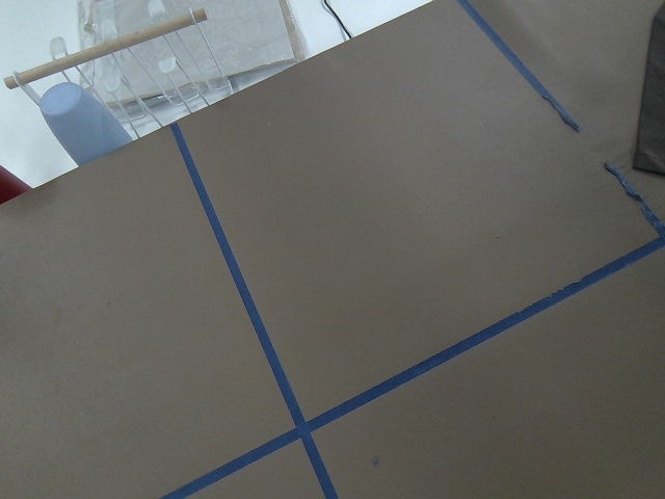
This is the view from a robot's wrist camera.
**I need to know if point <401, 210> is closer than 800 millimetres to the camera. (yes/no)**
yes

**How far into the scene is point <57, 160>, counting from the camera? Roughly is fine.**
712 millimetres

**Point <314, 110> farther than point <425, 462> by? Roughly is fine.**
157 millimetres

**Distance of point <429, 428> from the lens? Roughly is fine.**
441 millimetres

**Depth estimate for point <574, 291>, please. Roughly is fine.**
470 millimetres

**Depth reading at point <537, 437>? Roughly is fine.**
427 millimetres

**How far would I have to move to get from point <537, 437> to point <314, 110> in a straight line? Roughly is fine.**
425 millimetres

